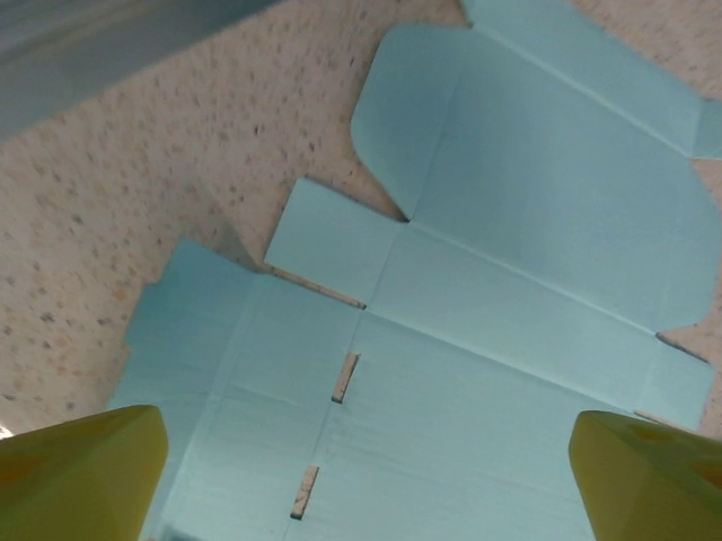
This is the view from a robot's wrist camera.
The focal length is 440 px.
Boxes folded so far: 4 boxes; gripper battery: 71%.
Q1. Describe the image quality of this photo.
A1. The photo is somewhat soft and low in detail, with a bluish tint over much of it.

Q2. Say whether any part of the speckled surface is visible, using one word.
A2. Yes

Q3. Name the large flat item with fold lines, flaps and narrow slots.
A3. It is an unfolded cardboard box lying flat.

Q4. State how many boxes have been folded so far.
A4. So far, 4 boxes have been folded.

Q5. Based on this photo, what's the distance between the spot at (487, 435) and the sheet near (474, 282)? I need it in m. Tell me briefly.
A5. Close to 0.067m.

